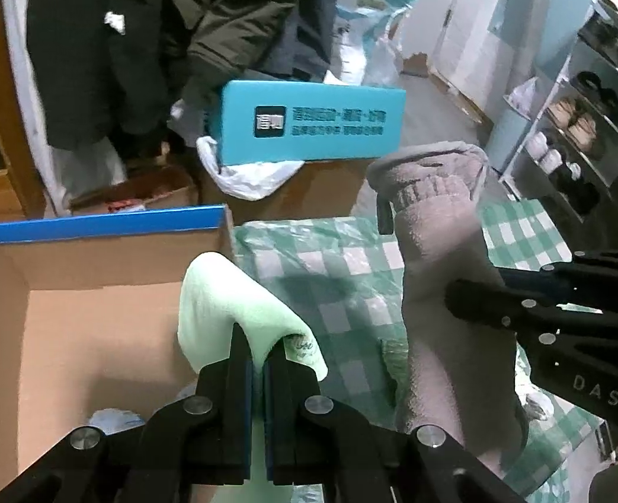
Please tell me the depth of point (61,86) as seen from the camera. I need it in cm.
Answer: It's roughly 40.3 centimetres from the lens.
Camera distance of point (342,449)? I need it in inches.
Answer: I'd say 2.6 inches.
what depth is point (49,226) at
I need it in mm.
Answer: Somewhere near 245 millimetres.
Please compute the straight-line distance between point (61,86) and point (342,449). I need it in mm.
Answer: About 572 millimetres.
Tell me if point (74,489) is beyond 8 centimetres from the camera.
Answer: No
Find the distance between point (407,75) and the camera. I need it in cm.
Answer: About 178.2 centimetres from the camera.
